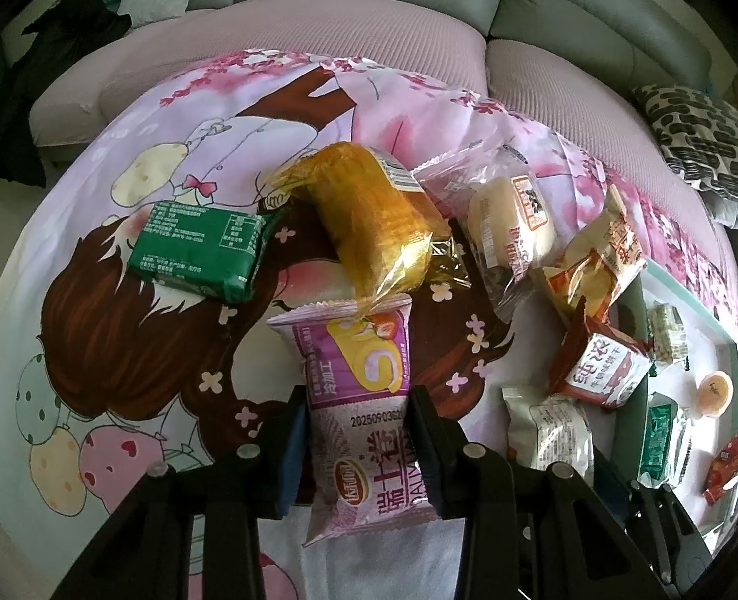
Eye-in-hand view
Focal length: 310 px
Distance of point (309, 173) from the lens? Roughly is fine. 14 centimetres.
Please tell me whether point (585, 140) or point (99, 370) is farther from the camera. Point (585, 140).
Give me the range from the camera to point (165, 228). Roughly is fine. 13 centimetres.
Distance from camera: which is greater, point (285, 214) or point (340, 395)? Point (285, 214).
Guess how far point (277, 144) is from the lens. Roughly is fine. 18 centimetres.
Length of the straight line joining point (277, 144) and point (585, 140)? Roughly is fine. 38 centimetres.
